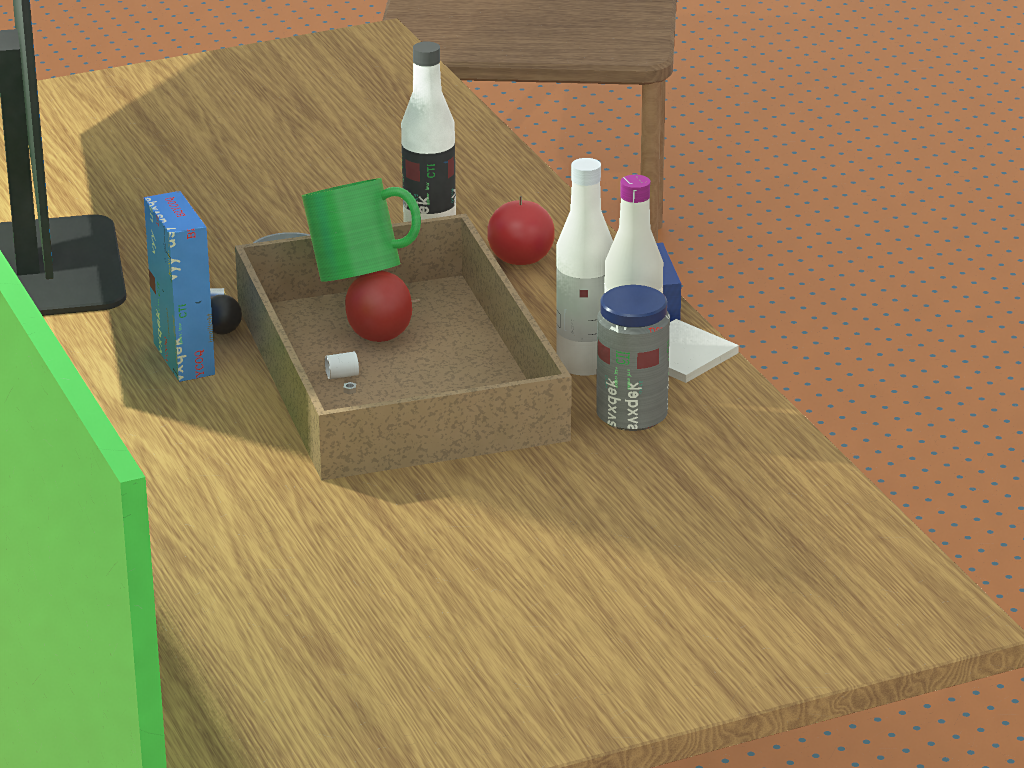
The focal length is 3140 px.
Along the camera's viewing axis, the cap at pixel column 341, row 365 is 327 centimeters out.
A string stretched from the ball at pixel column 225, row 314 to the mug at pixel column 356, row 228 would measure 17 centimeters.
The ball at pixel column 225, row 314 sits 335 centimeters from the camera.
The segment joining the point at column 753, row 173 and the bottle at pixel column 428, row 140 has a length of 188 centimeters.
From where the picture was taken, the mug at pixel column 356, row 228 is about 331 centimeters away.
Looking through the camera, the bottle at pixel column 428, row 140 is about 349 centimeters away.
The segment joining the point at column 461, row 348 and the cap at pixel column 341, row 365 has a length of 14 centimeters.
